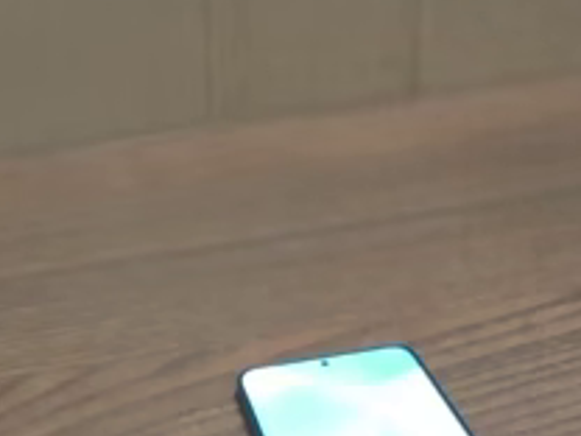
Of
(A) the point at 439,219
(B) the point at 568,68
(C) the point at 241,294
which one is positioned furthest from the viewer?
(B) the point at 568,68

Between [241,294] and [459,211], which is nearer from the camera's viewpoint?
[241,294]

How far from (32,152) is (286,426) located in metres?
0.327

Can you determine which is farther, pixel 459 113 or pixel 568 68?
pixel 568 68

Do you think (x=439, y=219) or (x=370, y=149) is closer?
(x=439, y=219)

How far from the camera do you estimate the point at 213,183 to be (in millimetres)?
557

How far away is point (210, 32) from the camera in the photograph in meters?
0.613

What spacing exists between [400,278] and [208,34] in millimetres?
240

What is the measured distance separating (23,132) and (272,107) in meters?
0.173

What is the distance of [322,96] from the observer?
65.8cm

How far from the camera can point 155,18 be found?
1.959 ft

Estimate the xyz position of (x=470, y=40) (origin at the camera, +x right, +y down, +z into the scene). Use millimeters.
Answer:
(119, -122, 675)

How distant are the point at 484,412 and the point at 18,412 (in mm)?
186

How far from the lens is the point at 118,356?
0.398 meters

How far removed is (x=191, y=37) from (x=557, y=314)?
301mm

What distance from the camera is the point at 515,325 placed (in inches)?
16.84

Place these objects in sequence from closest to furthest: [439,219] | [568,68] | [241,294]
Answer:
[241,294] < [439,219] < [568,68]

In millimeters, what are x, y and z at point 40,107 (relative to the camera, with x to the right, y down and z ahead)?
(-167, -75, 595)

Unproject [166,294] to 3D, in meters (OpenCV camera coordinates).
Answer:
(-0.061, 0.038, 0.444)

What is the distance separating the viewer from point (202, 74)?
2.043 ft

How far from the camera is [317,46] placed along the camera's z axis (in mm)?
641

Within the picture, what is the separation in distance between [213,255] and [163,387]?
4.35 inches

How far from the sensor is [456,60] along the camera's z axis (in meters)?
0.678
